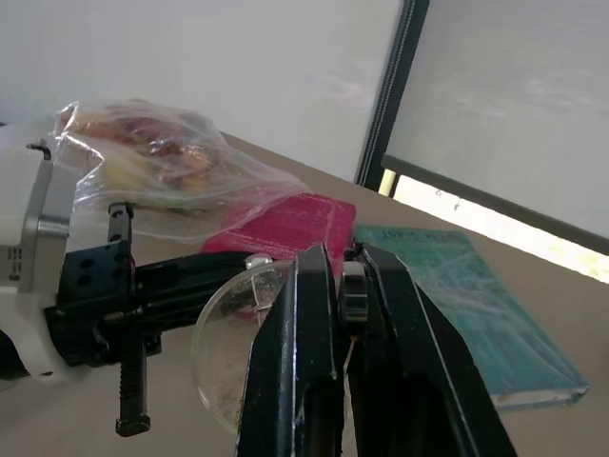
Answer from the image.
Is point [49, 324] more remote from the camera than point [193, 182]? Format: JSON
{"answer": false}
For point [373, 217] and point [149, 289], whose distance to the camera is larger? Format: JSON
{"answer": "point [373, 217]"}
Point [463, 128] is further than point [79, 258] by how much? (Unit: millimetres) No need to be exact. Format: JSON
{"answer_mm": 527}
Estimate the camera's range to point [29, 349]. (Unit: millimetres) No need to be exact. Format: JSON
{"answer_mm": 155}
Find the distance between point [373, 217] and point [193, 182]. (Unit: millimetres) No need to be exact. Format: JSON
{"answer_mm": 260}
